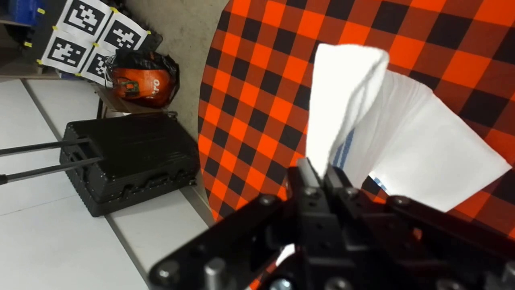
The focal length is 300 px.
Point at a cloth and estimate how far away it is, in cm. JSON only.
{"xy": [445, 38], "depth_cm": 40.6}
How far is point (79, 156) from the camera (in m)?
1.35
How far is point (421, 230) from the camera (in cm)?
11.4
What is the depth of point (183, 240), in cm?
154.2
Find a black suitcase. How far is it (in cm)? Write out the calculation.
Location: (129, 158)
Opposite edges: (93, 119), (104, 214)
Size in the image = sqrt((104 - 93)^2 + (214 - 119)^2) = 96 px
Real size: about 46.6 cm
Depth = focal length * real size / size in the image = 300 * 46.6 / 96 = 145.6 cm
